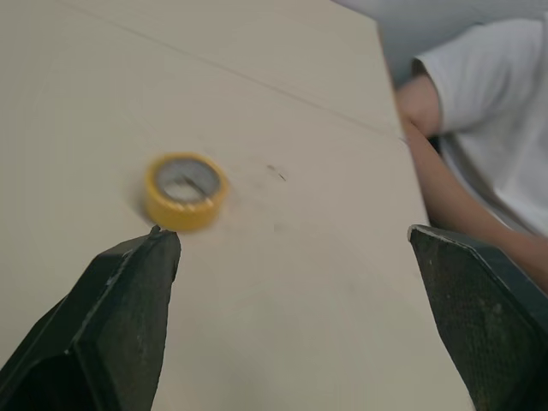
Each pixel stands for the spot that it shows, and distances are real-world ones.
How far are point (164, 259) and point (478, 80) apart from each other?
61.9 cm

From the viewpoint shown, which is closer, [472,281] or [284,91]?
[472,281]

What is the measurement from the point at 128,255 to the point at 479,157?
62.8 cm

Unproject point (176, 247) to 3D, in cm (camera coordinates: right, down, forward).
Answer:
(-2.9, 1.3, 10.1)

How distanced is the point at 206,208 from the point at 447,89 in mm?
528

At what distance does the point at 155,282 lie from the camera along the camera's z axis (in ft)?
0.263

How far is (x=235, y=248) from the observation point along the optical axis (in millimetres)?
185

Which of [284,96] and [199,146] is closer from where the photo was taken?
[199,146]

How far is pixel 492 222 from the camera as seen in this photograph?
495 millimetres

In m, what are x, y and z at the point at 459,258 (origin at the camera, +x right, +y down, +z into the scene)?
(0.042, 0.012, 0.075)

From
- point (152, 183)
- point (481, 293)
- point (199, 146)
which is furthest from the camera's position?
point (199, 146)

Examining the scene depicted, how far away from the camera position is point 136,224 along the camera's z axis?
17.4 centimetres

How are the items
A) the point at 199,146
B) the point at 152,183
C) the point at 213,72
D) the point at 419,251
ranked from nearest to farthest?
1. the point at 419,251
2. the point at 152,183
3. the point at 199,146
4. the point at 213,72

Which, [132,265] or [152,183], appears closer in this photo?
[132,265]

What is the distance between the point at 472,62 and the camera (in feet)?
1.778

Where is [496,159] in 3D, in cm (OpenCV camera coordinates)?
(36.8, -7.5, 54.9)

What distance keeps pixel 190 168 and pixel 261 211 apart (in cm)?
5.0

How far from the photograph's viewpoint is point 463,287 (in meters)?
0.073

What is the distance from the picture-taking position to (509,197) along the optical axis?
0.549 m

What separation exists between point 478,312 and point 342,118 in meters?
0.284

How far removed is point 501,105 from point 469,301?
61.2 cm

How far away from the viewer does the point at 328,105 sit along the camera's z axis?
1.102 ft

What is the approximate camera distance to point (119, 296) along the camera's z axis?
0.062m
